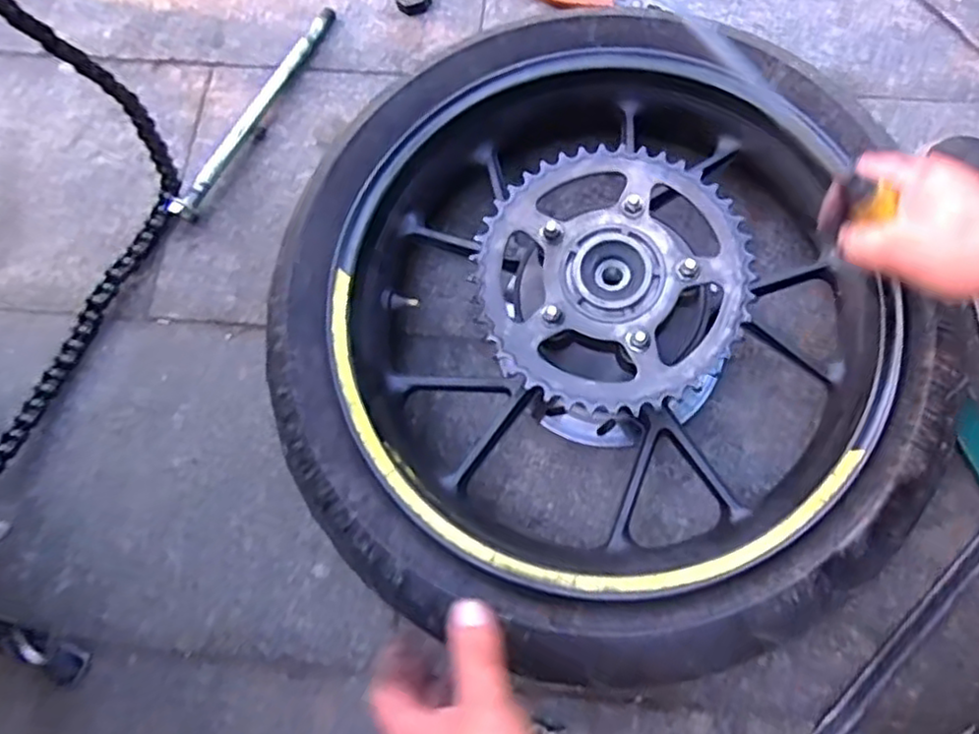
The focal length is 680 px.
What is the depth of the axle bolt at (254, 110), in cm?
73.1
